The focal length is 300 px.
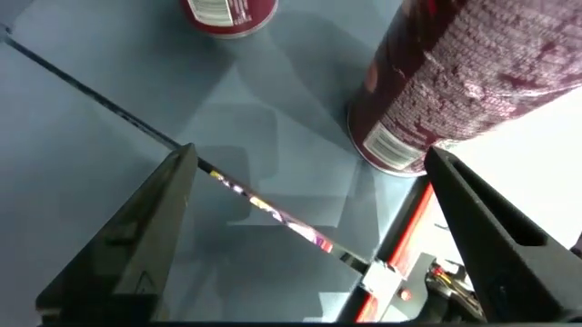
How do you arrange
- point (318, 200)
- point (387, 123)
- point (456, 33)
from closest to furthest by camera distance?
point (456, 33)
point (387, 123)
point (318, 200)

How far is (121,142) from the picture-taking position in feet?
0.63

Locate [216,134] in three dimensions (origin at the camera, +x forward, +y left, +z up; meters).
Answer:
(0.192, 0.046, 0.022)

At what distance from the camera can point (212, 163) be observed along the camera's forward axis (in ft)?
0.61

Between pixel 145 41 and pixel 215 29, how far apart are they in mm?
57

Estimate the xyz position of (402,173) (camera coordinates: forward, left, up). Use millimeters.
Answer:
(176, -66, -2)

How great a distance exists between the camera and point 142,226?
8.4 cm

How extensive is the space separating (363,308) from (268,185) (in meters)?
0.09

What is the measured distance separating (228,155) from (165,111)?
53 millimetres

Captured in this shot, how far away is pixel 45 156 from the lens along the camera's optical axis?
191mm

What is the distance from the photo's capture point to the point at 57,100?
0.20m

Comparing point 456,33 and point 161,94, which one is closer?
point 456,33

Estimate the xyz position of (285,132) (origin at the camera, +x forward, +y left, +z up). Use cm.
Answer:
(19.1, 0.3, 2.3)

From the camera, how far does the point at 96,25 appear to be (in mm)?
215

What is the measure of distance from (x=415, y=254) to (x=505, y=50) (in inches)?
4.92

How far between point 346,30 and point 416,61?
11.9 centimetres

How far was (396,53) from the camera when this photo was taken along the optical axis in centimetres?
11.4

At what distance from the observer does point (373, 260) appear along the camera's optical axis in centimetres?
17.0

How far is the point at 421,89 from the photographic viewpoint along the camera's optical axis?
0.363 feet

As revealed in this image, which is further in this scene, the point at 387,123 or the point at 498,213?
the point at 387,123

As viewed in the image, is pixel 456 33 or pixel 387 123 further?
pixel 387 123

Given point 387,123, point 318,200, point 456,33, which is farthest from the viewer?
point 318,200

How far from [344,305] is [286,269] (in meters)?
0.04
